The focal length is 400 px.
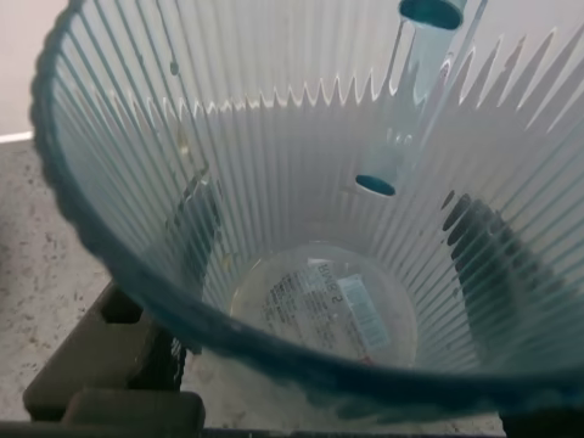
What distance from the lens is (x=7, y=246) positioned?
0.707ft

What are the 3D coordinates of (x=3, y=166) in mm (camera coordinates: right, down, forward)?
(-182, -33, 249)

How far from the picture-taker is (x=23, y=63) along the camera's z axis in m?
0.231

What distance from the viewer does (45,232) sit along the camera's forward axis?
222mm

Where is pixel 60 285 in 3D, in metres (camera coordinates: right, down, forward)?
(-0.120, 0.034, 0.204)

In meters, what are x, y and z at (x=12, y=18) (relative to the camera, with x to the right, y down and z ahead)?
(-0.149, -0.107, 0.212)

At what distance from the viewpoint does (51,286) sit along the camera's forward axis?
0.203 m

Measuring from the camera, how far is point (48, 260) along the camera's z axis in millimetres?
212

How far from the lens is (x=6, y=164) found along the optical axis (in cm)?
24.9

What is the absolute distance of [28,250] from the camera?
0.215 m

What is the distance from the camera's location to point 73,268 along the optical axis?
0.690 ft

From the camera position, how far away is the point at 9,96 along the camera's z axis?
24.4cm
